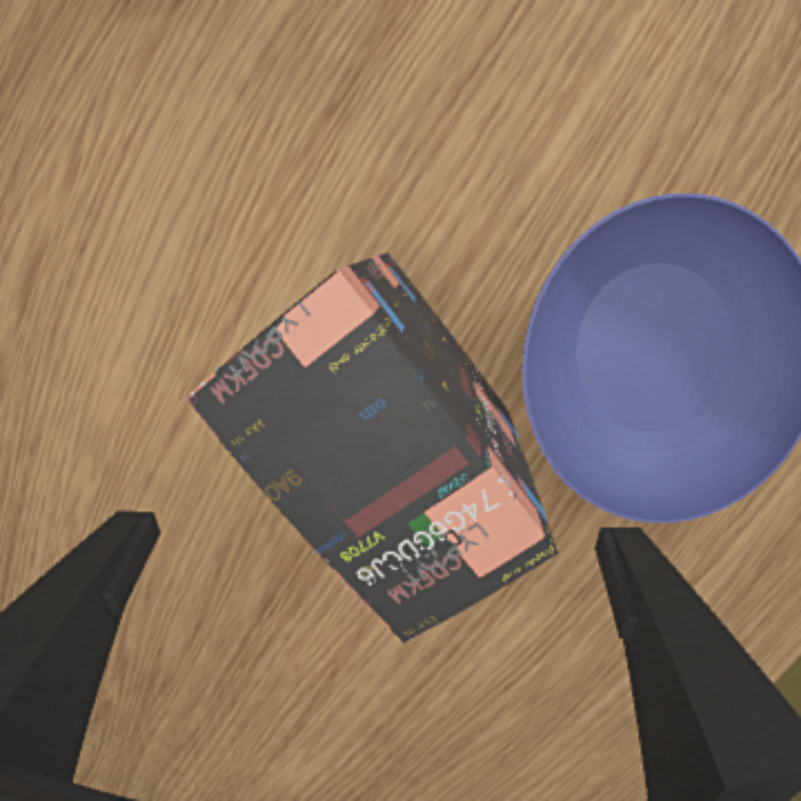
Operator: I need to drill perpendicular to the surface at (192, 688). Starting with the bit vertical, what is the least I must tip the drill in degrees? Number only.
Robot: 0
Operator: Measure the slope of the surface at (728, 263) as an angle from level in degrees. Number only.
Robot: 41
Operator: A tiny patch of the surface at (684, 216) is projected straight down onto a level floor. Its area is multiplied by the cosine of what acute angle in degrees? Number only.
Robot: 54
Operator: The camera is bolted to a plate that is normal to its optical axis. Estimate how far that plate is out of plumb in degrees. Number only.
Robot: 73
